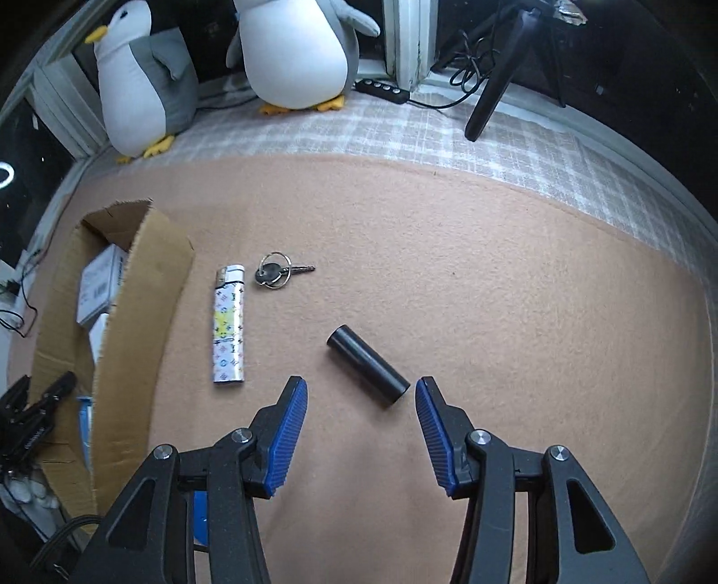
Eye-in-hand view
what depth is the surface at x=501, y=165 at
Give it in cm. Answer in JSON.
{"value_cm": 20.7}
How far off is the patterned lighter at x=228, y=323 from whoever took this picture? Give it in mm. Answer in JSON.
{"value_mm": 166}
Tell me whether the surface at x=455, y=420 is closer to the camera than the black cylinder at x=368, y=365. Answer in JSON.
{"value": true}
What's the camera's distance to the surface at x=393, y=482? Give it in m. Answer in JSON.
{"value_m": 0.140}
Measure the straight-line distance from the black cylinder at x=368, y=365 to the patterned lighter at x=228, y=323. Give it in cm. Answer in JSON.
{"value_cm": 9.5}
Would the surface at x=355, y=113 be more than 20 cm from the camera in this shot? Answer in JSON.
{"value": true}
